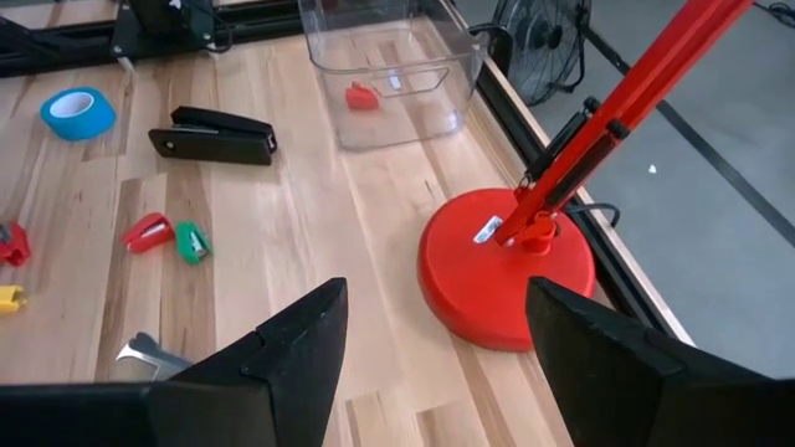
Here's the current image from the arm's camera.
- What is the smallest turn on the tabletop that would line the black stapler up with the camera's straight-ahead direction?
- 84 degrees
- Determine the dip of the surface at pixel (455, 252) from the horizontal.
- 2 degrees
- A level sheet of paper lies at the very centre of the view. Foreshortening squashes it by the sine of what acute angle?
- 55 degrees
